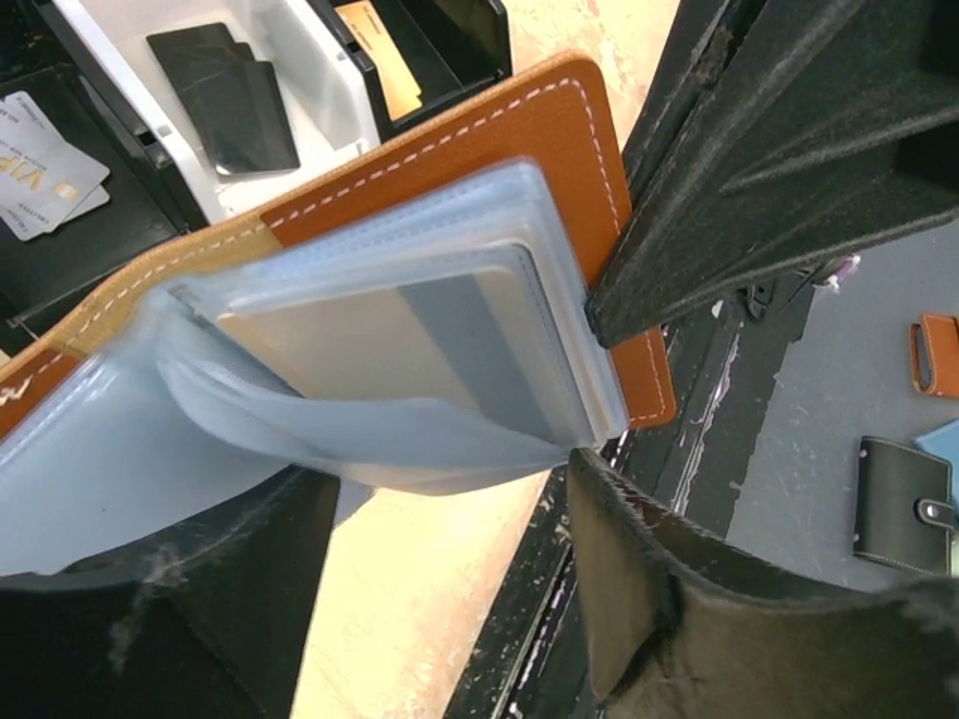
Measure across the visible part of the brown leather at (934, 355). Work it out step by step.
Actual size ~ 7.7 cm
Endpoints: (934, 315), (934, 394)
Size in pixels = 394 - 315 = 79 px
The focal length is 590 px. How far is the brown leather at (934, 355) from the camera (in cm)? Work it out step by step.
Distance from the camera = focal length * actual size / size in pixels = 590 * 7.7 / 79 = 57.5 cm
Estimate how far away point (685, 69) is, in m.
0.104
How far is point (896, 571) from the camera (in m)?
0.493
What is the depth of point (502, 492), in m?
0.407
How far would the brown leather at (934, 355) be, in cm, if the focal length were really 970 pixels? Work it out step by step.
Distance from the camera = focal length * actual size / size in pixels = 970 * 7.7 / 79 = 94.5 cm
